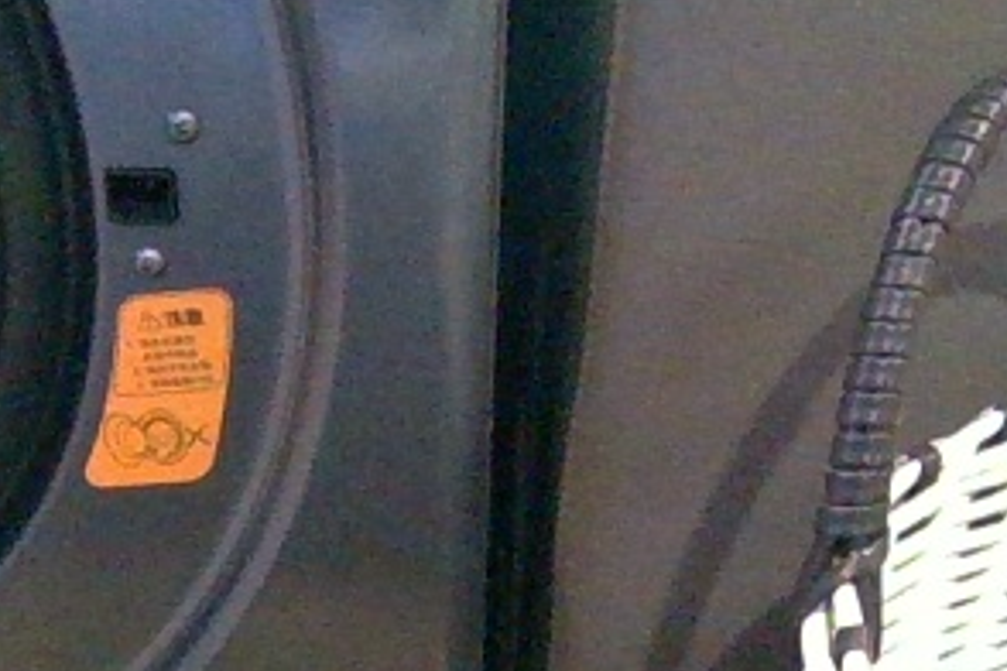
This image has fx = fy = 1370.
Q: Is the orange sticker near column 159, row 439 more than 3 inches wide, edge to edge?
(1) No (2) Yes
A: 1
Q: From where this photo was taken, how far away is the orange sticker near column 159, row 439?
(1) 15 inches (2) 29 inches (3) 114 inches (4) 58 inches
A: 1
